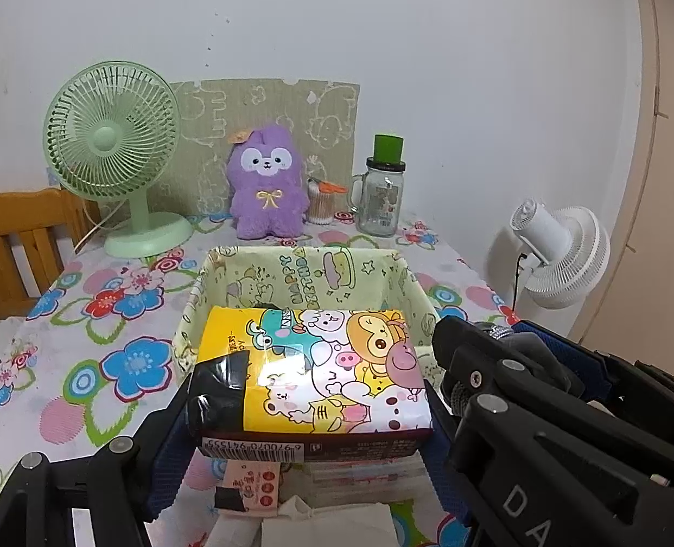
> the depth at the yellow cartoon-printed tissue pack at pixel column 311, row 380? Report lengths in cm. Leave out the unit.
9.5
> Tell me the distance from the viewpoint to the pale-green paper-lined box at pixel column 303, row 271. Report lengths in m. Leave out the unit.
0.336
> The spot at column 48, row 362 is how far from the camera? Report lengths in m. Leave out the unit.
0.261
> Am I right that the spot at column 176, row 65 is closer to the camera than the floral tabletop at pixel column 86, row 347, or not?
no
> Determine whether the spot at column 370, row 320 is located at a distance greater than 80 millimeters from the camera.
yes
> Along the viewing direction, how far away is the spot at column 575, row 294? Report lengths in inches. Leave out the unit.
25.1
